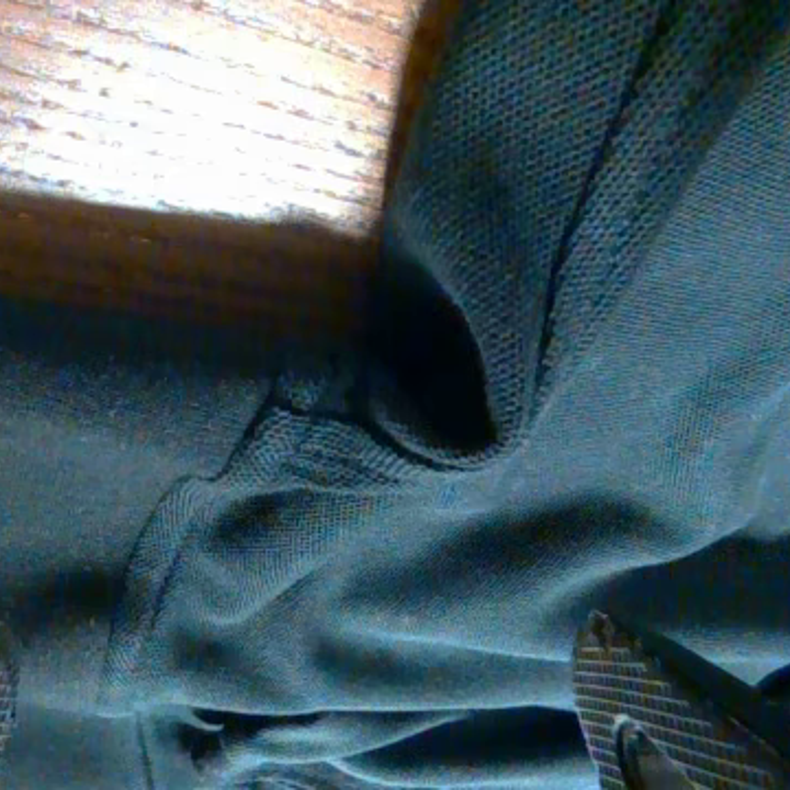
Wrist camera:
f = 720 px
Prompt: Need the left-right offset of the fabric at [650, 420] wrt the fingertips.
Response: right 6.3 centimeters

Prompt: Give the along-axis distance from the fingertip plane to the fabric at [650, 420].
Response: 4.0 centimeters

